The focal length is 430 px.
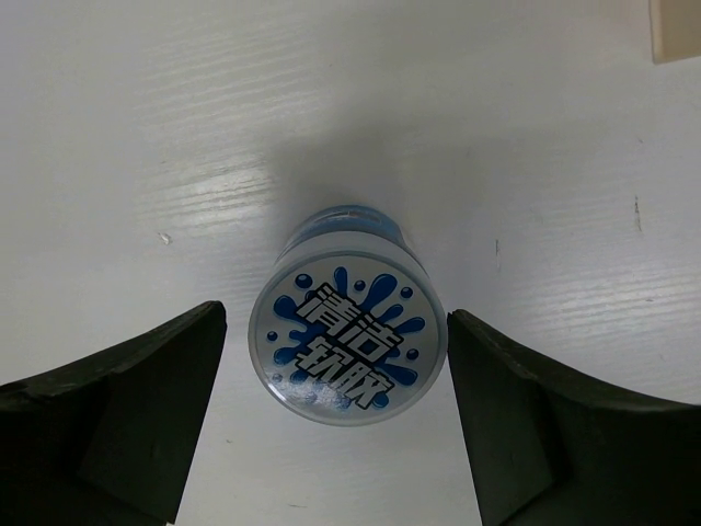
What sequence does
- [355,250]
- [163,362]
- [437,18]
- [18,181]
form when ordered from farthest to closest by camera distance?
[18,181] → [437,18] → [355,250] → [163,362]

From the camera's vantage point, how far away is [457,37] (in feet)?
0.565

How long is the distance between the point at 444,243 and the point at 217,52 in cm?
12.7

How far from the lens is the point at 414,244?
0.654 ft

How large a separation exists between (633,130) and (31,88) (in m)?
0.257

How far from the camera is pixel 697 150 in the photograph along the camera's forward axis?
18.5 centimetres

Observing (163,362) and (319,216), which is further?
(319,216)

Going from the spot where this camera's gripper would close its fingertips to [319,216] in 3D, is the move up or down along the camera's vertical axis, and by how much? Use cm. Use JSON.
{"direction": "up", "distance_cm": 3.9}

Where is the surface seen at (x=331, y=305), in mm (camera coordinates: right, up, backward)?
(-6, -12, -133)

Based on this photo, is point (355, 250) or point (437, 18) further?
point (437, 18)

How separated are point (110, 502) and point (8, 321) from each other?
184mm

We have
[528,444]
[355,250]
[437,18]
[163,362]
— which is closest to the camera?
[528,444]

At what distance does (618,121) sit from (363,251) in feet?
0.442

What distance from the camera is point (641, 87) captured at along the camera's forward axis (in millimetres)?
177

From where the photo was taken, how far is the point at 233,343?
21.7cm

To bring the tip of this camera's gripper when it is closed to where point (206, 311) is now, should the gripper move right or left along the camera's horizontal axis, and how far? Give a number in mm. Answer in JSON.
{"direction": "left", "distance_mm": 39}

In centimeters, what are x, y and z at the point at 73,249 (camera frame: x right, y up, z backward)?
(-13.1, 0.8, -20.2)

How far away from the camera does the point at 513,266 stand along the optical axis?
0.663ft

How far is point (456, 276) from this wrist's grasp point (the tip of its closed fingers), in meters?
0.079

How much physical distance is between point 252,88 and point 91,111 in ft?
0.232

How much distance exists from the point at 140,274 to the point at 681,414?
211 millimetres

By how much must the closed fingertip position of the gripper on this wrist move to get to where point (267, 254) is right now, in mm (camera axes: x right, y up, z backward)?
(-33, 22, -52)

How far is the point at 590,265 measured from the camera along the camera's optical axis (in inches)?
7.93

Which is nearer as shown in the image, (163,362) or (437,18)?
(163,362)

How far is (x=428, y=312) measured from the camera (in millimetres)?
134

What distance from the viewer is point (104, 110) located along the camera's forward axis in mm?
183

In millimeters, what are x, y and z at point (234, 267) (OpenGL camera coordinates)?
(-55, 0, -204)
